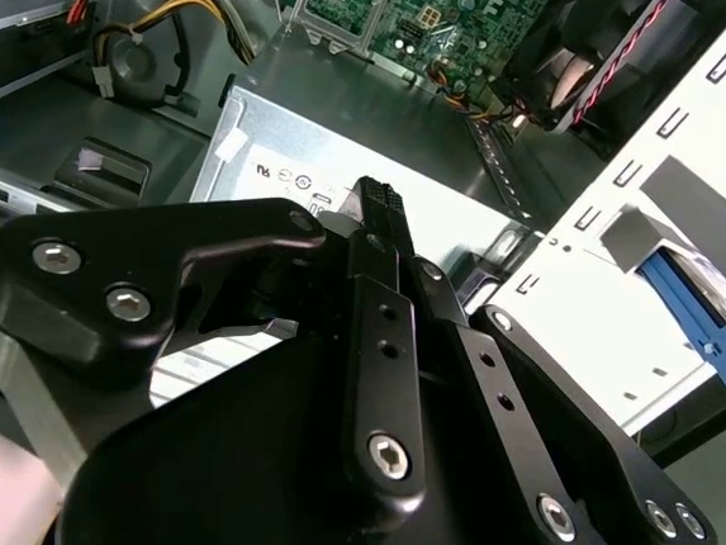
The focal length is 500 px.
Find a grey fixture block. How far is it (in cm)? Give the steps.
Position in the image: (648, 231)
Endpoints: (622, 270), (665, 227)
Size in the image = √((665 - 622)² + (270 - 227)²) = 61 px
Real size ≈ 4.3 cm
Depth = focal length · real size / size in the image = 500 · 4.3 / 61 = 35.2 cm
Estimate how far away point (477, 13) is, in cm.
29.8
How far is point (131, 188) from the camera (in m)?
0.221
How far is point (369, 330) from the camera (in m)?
0.085
